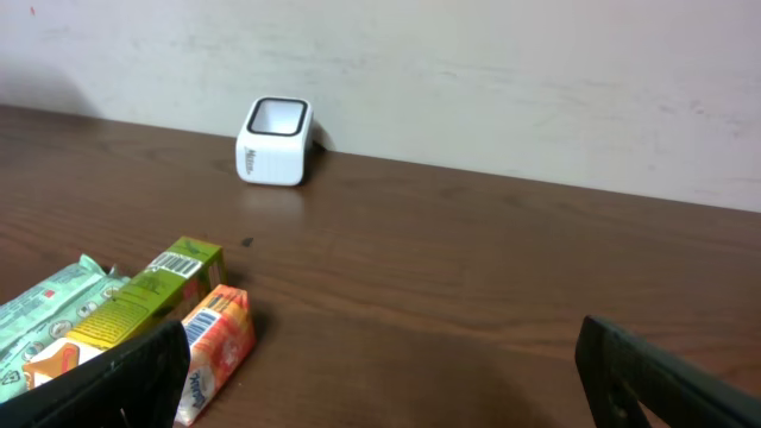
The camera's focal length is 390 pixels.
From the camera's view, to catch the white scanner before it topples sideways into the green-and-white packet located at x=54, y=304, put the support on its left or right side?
left
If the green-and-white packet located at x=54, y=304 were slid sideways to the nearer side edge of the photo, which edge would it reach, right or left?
left
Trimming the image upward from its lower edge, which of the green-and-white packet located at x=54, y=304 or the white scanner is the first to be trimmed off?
the green-and-white packet
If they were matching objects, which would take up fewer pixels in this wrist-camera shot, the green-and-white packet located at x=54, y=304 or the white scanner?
the white scanner
